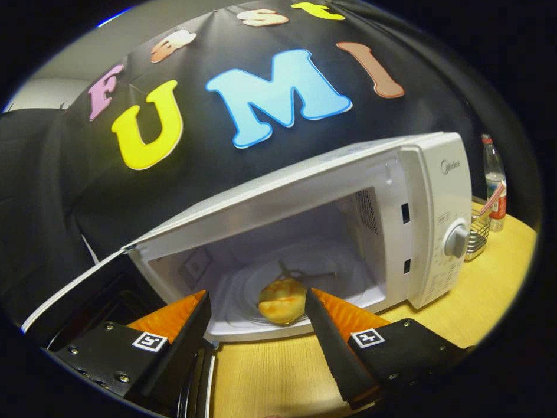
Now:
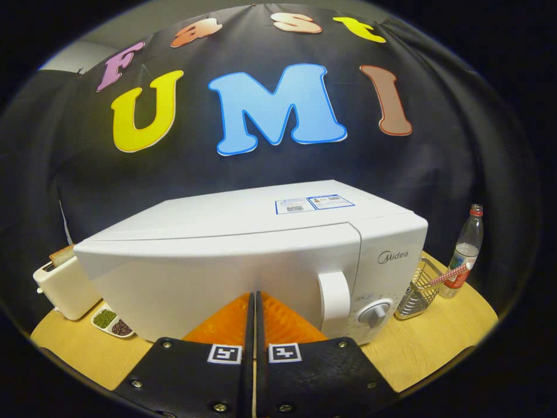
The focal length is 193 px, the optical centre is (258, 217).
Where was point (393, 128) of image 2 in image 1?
[388, 91]
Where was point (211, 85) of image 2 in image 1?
[208, 86]
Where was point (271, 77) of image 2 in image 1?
[263, 68]
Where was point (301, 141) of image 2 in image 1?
[313, 118]
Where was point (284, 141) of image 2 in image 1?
[297, 121]
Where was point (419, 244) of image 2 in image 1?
[464, 155]
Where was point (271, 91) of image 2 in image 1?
[268, 79]
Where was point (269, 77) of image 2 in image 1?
[261, 68]
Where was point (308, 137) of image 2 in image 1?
[318, 112]
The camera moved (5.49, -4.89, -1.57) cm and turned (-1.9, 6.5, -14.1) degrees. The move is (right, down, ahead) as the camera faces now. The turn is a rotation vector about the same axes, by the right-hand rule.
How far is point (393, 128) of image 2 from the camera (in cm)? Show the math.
Match in image 1: (388, 91)
Lens distortion: too large to triangulate
Depth ≈ 40.1 cm
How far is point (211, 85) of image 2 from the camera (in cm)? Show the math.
Match in image 1: (208, 86)
Lens distortion: too large to triangulate
Depth ≈ 43.2 cm
